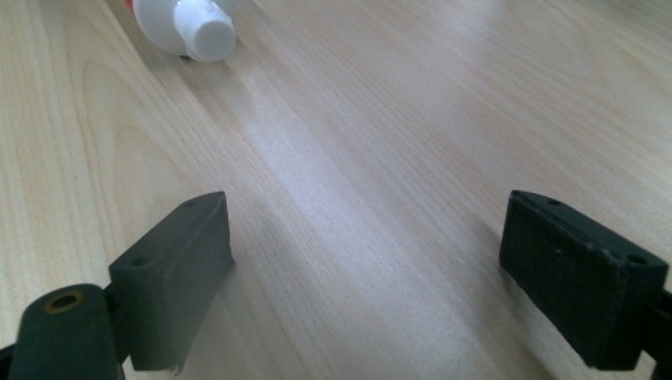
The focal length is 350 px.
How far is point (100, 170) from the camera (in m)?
0.120
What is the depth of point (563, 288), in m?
0.071
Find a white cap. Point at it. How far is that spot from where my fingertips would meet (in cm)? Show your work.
Where the fingertips would meet: at (362, 209), depth ~ 11.2 cm
White cap: at (203, 26), depth ~ 12.5 cm
Ahead = object depth - fingertip depth = 12.5 - 11.2 = 1.3 cm
Right of the fingertips ~ -5.7 cm
Down from the fingertips ~ -6.6 cm
Total distance = sqrt(ahead**2 + right**2 + down**2) = sqrt(1.3**2 + (-5.7)**2 + (-6.6)**2) = 8.8 cm
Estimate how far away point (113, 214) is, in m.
0.113
